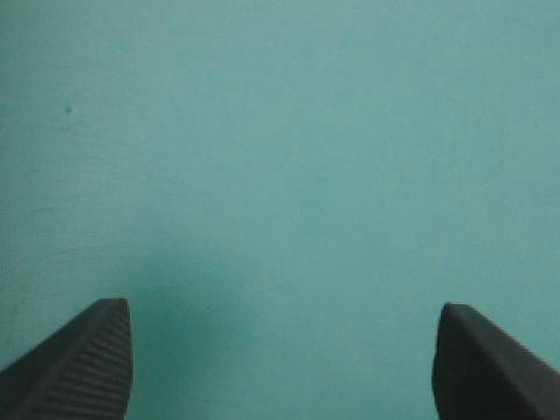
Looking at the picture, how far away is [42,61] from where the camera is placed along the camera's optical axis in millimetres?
318

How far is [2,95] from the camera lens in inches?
12.24

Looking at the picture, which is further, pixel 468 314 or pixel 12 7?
pixel 12 7

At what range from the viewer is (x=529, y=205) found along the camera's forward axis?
1.199 ft

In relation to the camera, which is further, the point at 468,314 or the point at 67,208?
the point at 67,208

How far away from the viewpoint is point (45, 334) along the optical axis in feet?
0.981

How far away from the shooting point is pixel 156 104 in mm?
328

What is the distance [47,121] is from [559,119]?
0.316 m

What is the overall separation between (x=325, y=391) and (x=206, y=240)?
0.107 m

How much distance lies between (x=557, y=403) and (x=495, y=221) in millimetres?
293

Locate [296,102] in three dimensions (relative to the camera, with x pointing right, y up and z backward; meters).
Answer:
(0.010, 0.065, -0.346)

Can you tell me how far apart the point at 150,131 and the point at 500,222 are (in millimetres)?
219

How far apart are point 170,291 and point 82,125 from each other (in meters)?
0.103

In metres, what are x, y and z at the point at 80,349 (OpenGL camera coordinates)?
(-0.033, -0.023, -0.096)

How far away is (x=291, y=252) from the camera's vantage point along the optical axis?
1.090 feet

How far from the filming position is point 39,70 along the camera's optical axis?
12.47 inches

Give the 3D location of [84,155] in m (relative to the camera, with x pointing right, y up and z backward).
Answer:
(-0.107, 0.030, -0.315)

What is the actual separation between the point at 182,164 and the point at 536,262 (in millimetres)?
222

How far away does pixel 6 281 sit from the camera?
298 millimetres

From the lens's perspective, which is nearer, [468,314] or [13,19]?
[468,314]

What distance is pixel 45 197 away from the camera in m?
0.308
